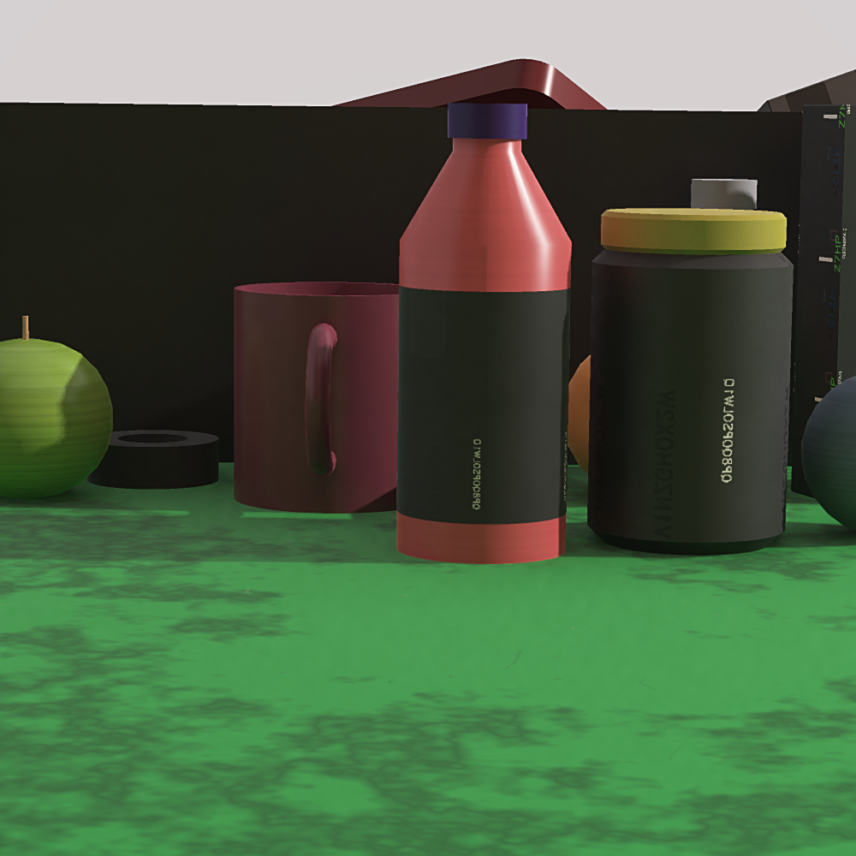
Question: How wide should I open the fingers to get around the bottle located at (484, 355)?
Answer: About 6.5cm

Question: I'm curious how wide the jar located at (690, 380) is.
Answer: About 7.7cm

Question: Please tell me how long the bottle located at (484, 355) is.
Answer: About 17.1cm

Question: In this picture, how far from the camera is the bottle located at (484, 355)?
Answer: About 91.7cm

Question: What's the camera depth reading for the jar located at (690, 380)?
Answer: About 93.7cm

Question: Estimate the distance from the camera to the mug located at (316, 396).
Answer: About 99.7cm

